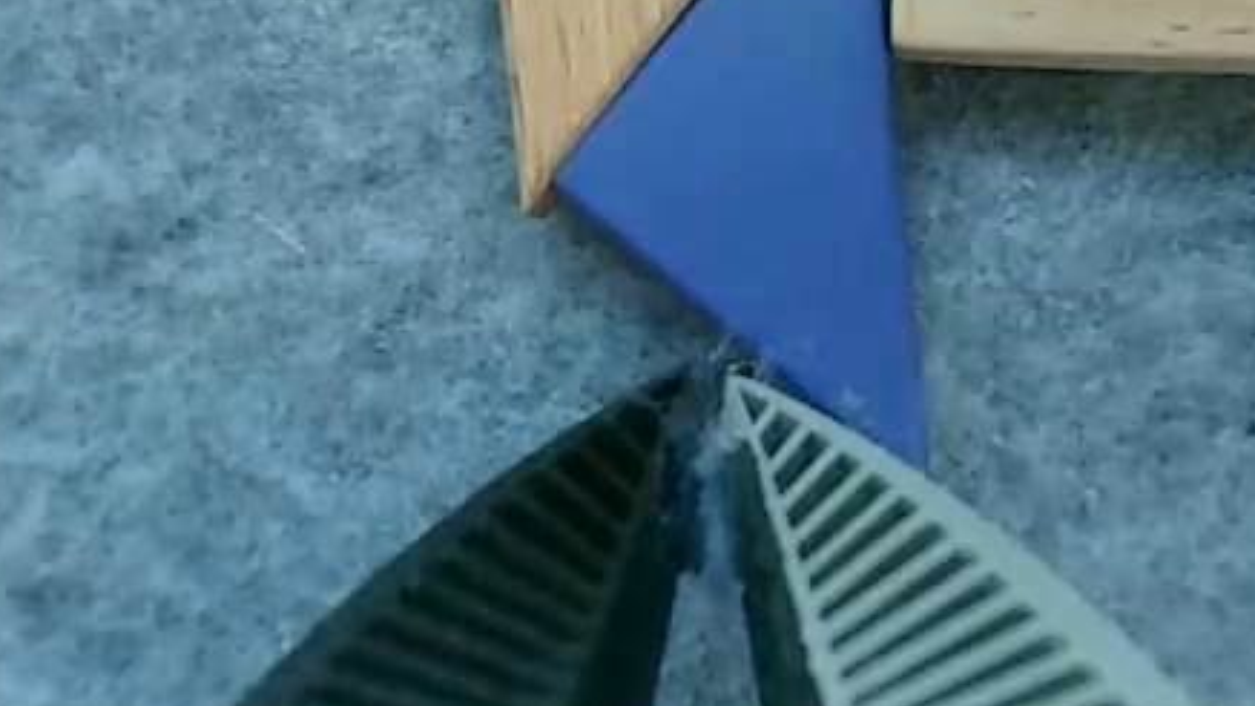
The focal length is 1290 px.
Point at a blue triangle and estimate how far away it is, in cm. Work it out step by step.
Position in the image: (739, 165)
Endpoints: (557, 177), (894, 142)
Size in pixels = sqrt((894 - 557)^2 + (177 - 142)^2) = 339 px
Physical size ≈ 3.3 cm
Distance = focal length * physical size / size in pixels = 1290 * 3.3 / 339 = 12.6 cm
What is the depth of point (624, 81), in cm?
12.9
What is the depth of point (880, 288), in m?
0.125
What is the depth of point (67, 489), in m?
0.139
